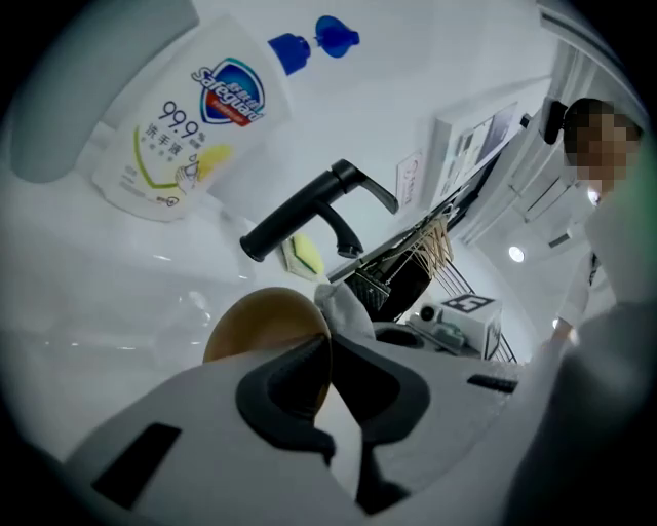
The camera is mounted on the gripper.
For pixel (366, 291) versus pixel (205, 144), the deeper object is pixel (366, 291).
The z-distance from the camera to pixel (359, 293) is 65.4 cm.
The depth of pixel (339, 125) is 21.7 cm.
